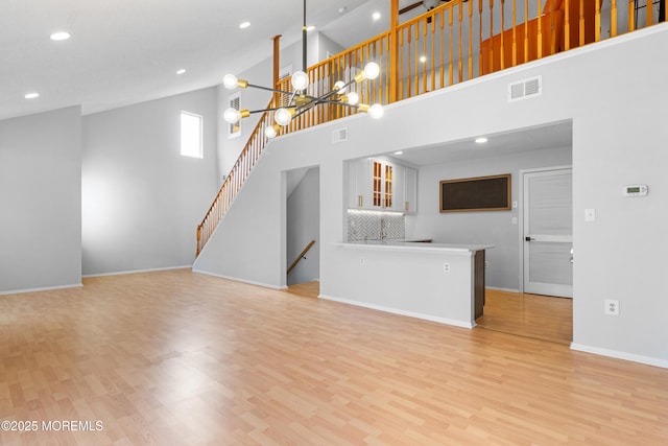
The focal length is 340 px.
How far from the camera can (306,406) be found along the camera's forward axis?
2312mm

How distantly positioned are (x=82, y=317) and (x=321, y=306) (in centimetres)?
332

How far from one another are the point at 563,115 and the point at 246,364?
12.8 feet

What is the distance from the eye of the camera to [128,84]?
5.80 metres

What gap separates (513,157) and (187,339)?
235 inches

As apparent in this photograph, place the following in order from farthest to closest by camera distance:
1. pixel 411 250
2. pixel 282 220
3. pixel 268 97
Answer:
pixel 268 97, pixel 282 220, pixel 411 250

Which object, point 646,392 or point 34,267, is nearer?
point 646,392

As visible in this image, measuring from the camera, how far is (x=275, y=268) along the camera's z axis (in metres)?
6.57

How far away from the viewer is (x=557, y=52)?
139 inches

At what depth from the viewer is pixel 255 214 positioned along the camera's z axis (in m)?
6.98

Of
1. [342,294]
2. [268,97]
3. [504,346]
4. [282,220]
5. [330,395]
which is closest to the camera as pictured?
[330,395]

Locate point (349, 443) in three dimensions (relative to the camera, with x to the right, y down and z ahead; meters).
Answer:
(0.09, 1.25, 1.92)

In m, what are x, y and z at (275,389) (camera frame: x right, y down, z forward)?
(-0.45, 1.26, 2.57)

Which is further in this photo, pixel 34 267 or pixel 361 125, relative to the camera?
pixel 34 267

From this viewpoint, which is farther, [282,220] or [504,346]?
[282,220]

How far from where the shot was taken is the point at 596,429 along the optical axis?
203 cm

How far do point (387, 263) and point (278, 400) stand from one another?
2808 millimetres

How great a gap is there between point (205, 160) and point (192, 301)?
20.0 ft

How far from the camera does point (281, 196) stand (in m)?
6.45

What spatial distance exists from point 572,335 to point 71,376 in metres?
4.85

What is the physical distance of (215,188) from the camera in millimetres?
10688

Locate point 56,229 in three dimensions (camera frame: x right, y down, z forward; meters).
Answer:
(-5.53, 0.12, 6.73)

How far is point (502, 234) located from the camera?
630cm
